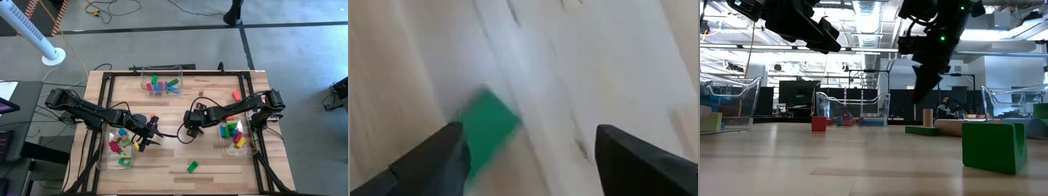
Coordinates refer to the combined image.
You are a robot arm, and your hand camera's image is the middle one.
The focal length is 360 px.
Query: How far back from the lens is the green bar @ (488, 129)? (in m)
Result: 0.160 meters
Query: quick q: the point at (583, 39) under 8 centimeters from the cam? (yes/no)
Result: no
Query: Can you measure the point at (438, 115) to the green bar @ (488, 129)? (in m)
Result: 0.026 meters
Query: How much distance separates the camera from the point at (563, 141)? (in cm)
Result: 18.3 centimeters
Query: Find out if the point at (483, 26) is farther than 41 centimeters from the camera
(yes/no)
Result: no
